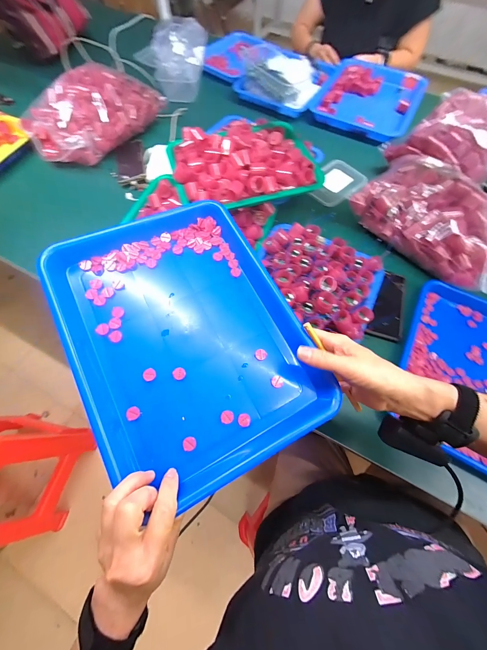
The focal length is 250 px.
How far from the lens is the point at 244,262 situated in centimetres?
35.5

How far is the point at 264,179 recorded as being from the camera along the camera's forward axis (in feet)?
1.738

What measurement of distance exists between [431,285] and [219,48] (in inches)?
46.26

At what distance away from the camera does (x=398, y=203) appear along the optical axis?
1.757 ft

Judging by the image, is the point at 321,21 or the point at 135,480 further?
the point at 321,21

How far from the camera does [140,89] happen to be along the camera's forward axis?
72.6 centimetres

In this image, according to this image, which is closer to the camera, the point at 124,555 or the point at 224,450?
the point at 124,555

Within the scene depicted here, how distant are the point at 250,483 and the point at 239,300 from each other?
0.963 meters

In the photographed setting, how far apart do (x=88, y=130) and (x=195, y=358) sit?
717mm

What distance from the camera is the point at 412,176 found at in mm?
522

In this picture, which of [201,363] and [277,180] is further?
[277,180]

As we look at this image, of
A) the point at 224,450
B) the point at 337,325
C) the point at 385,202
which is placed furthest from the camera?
the point at 385,202

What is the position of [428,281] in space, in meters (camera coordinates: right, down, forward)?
(0.393, -0.092, 0.539)

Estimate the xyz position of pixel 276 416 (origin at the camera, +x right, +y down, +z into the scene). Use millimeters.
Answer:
(38, 105, 290)

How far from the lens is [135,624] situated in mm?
238

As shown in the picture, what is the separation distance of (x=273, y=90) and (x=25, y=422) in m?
1.501

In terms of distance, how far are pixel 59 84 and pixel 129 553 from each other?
1023 mm

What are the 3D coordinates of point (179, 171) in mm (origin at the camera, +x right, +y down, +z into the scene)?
(-135, -326, 538)

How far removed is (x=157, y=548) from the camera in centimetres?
21.1

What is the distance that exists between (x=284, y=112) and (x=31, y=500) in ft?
5.623

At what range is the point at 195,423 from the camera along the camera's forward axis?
0.282 meters

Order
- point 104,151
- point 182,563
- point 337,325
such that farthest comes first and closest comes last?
point 182,563 > point 104,151 > point 337,325

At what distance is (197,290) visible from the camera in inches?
13.35
